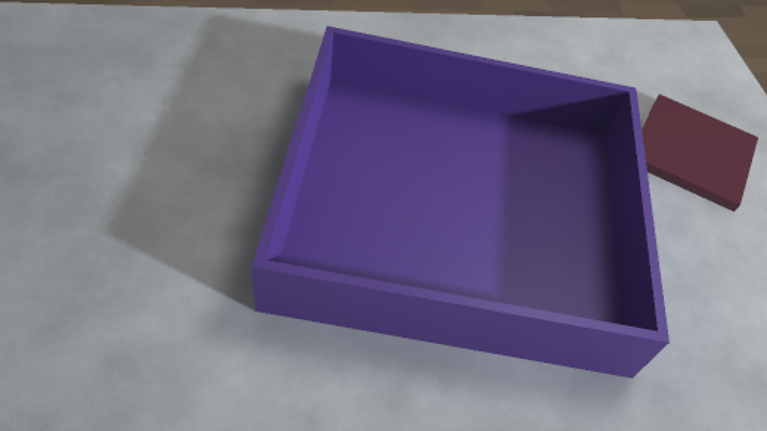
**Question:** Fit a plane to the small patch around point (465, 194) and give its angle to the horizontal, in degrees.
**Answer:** 0

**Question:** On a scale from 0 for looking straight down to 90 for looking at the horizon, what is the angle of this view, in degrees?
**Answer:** 40

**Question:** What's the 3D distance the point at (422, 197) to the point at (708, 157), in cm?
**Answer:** 21.1

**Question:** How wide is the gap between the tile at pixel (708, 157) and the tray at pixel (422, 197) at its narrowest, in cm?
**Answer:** 1.0

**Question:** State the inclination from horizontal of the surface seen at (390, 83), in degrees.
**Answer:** 90

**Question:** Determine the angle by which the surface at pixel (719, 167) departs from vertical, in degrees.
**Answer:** 90

